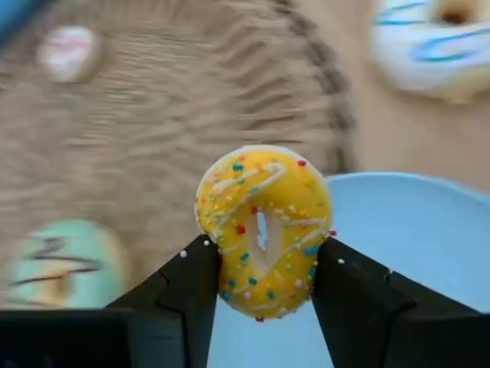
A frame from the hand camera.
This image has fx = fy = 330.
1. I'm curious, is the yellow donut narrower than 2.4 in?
Yes.
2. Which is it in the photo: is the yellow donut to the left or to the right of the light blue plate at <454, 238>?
Left.
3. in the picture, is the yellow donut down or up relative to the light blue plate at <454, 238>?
Up.
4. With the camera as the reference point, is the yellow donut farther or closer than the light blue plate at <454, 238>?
Closer.
